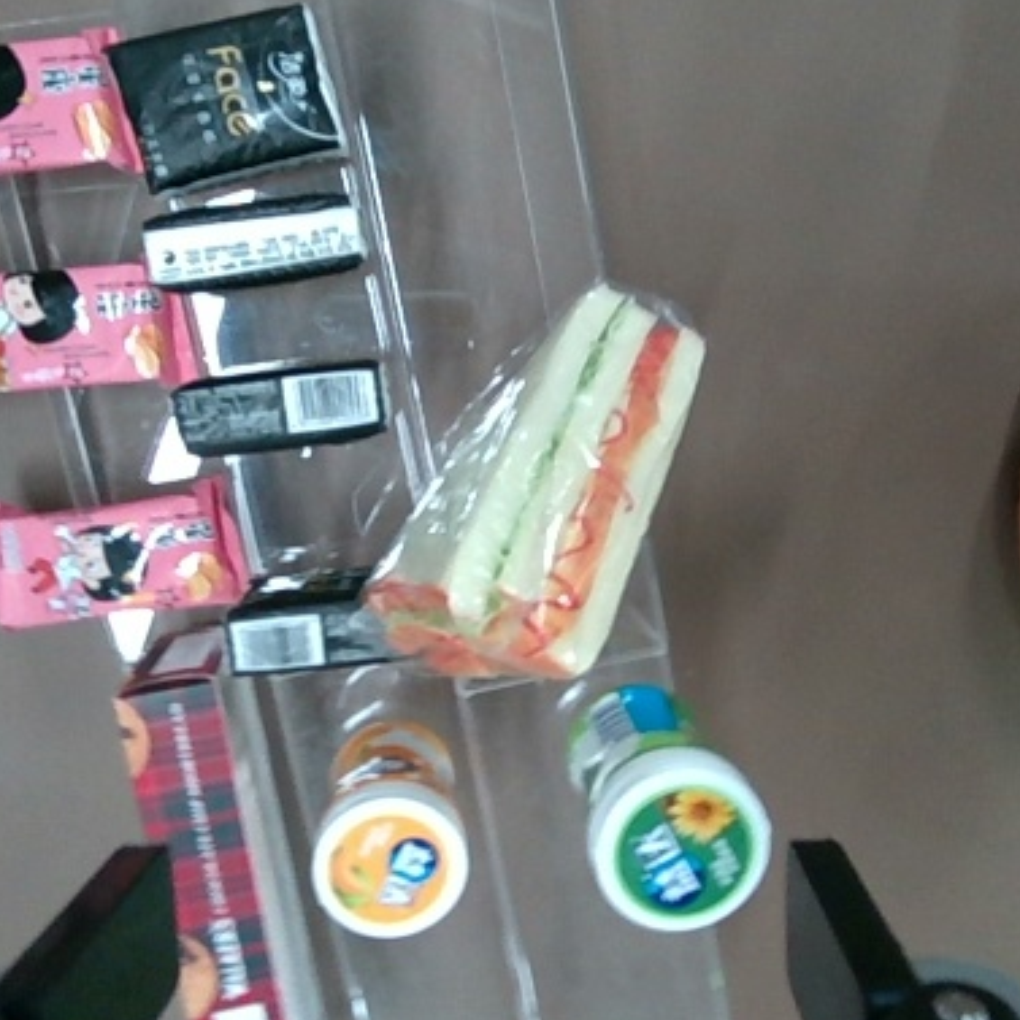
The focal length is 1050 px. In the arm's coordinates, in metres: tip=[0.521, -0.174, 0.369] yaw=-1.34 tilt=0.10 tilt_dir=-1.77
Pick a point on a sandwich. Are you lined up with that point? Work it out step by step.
Sandwich: at (504, 572)
Spot straight below the gripper: (479, 624)
Offset right in the picture ≈ 0.007 m
Offset up in the picture ≈ 0.013 m
Picture right, in the arm's axes = (cos(yaw), sin(yaw)) = (cos(-1.34), sin(-1.34)) = (0.229, -0.973)
Picture up, in the arm's axes = (-sin(yaw), cos(yaw)) = (0.973, 0.229)
Move = offset right × picture right + offset up × picture up = 0.007 × (0.229, -0.973) + 0.013 × (0.973, 0.229) = (0.014, -0.004) m
Goal = tip + move = (0.521, -0.174) + (0.014, -0.004) = (0.535, -0.178) m
Distance to move = √(0.014² + (-0.004)²) = 0.015 m
Lined up (within 0.02 m)? 0.015 < 0.02, so yes
